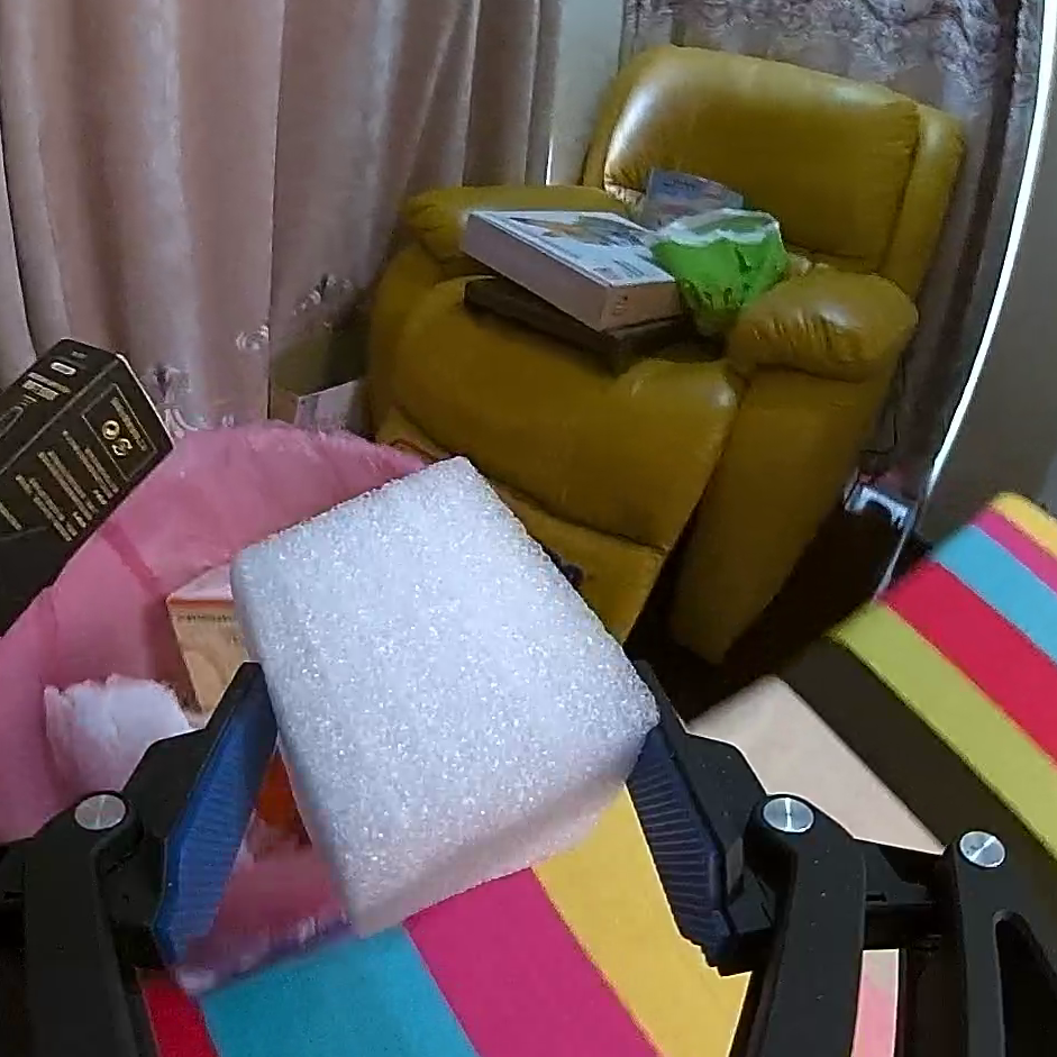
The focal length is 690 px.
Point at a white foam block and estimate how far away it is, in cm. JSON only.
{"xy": [459, 711], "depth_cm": 9.8}
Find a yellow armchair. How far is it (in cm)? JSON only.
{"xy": [747, 443], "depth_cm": 87.8}
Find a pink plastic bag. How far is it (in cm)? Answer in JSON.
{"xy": [228, 489], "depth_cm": 33.8}
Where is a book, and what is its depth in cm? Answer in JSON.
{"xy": [591, 265], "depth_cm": 94.9}
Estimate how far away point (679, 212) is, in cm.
114.6
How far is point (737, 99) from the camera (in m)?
1.209
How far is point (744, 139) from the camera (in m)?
1.215
